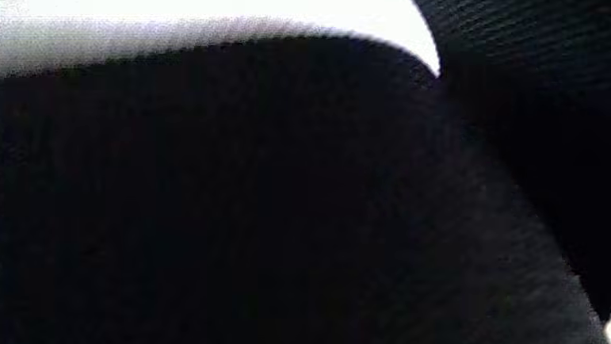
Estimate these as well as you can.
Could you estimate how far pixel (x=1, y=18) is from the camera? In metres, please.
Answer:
~0.333m.
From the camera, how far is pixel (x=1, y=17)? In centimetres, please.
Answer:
~33.3cm.
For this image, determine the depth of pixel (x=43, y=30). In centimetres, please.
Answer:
~34.5cm.
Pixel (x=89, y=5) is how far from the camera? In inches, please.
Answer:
~14.3in.
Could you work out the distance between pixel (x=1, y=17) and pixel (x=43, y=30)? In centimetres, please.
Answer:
~2.3cm.
